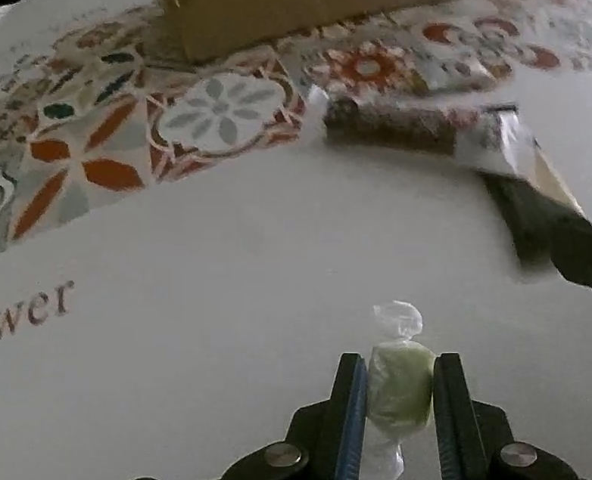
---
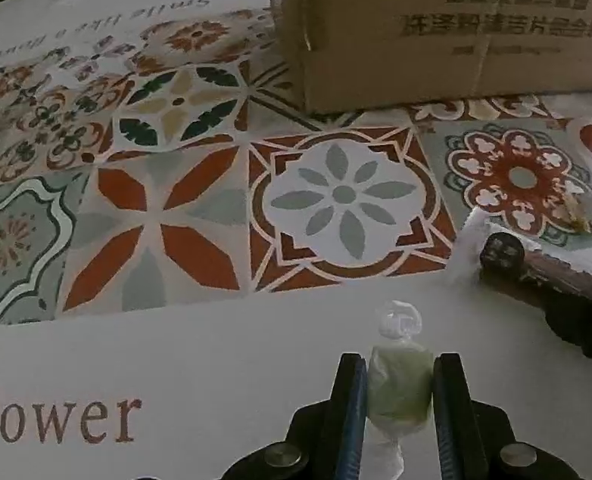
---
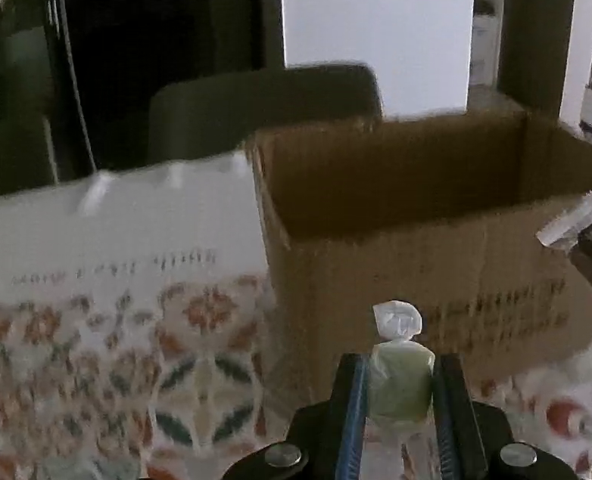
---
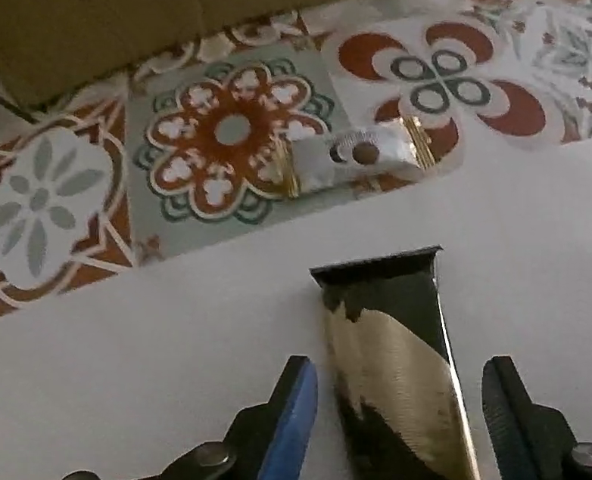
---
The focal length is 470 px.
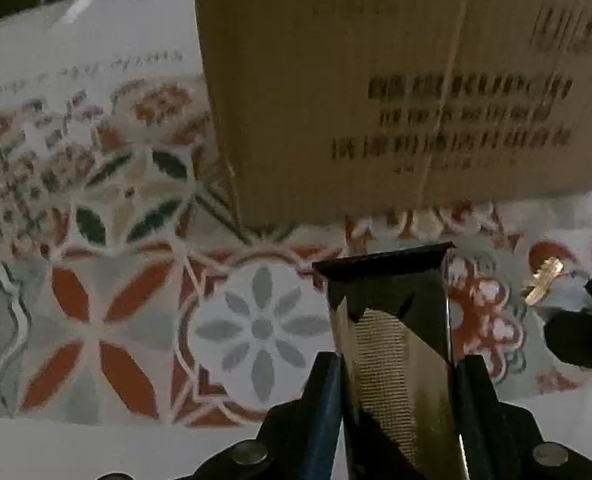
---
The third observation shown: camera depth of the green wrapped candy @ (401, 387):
12 cm.
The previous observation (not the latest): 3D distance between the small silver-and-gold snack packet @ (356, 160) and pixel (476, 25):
12 cm.
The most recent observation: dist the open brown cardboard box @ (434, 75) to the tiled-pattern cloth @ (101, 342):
20 cm.
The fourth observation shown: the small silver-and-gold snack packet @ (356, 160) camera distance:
16 cm.
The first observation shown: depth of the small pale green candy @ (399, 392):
11 cm.
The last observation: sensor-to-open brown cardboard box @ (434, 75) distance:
18 cm.
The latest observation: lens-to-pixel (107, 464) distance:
18 cm.
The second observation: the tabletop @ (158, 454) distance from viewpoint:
15 cm.
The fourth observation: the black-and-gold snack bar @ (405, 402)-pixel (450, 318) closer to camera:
The black-and-gold snack bar @ (405, 402).
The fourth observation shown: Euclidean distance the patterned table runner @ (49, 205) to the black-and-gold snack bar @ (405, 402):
16 cm.
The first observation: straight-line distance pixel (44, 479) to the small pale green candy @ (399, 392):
14 cm.
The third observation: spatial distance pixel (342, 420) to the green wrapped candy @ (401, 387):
3 cm.
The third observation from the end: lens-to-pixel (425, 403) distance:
11 cm.
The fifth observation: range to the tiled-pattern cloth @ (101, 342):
22 cm.
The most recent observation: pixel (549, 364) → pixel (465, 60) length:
15 cm.
